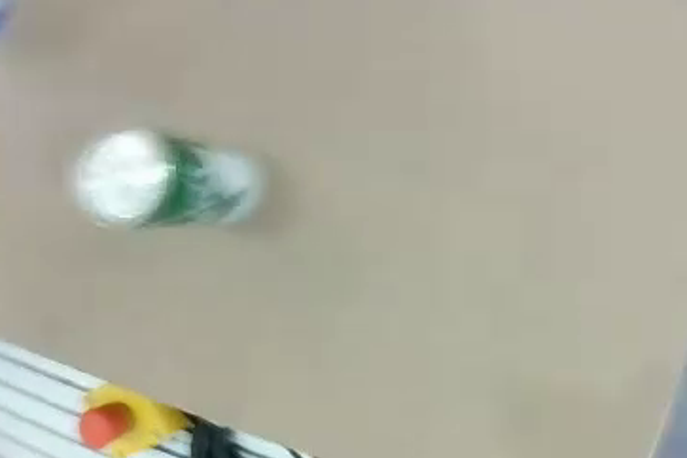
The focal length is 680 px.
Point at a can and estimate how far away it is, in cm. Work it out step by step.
Position in the image: (142, 178)
Edge pixels: (167, 135), (167, 224)
Span in the image = 224 - 135 = 89 px
Real span ~ 4.7 cm
Distance from the camera = focal length * real span / span in the image = 680 * 4.7 / 89 = 35.9 cm
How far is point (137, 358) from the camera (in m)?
0.502
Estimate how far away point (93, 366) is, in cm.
51.4
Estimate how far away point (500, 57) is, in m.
0.395
